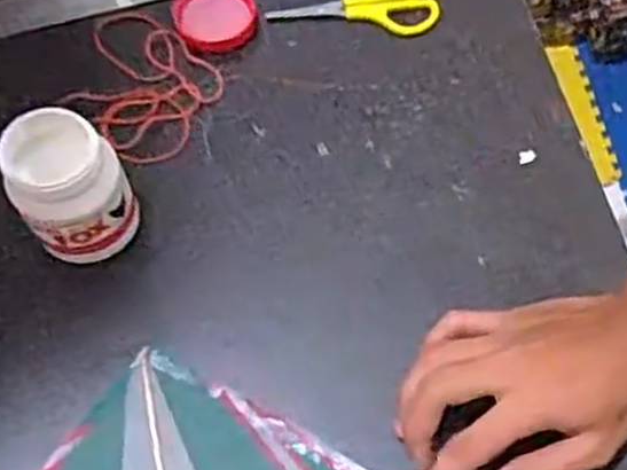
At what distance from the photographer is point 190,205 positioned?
1.872 ft

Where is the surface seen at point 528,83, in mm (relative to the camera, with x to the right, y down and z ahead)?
(140, -99, 580)

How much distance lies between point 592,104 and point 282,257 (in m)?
0.991

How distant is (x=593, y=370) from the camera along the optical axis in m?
0.450

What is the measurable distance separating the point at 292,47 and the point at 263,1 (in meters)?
0.040

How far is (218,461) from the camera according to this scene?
0.491 m

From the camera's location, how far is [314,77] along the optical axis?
0.600 meters

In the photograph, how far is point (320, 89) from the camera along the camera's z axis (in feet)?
1.955

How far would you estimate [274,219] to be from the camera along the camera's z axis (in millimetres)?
567

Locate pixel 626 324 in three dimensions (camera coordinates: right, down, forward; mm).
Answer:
(163, 47, 453)

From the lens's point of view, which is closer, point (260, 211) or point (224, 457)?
point (224, 457)

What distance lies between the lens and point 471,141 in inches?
22.59

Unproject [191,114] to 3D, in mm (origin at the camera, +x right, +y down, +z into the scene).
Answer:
(-75, -76, 591)

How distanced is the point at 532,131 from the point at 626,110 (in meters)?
0.909

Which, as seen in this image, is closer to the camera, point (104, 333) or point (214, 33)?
point (104, 333)

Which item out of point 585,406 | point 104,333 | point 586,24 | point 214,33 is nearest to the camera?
point 585,406

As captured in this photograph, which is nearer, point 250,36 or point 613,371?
point 613,371

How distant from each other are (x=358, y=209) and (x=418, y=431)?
0.513 ft

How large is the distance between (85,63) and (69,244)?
0.571 ft

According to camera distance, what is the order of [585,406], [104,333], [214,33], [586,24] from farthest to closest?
[586,24], [214,33], [104,333], [585,406]

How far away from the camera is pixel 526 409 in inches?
17.70

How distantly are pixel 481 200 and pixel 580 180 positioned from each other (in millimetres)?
64

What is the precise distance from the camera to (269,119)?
58.8 cm
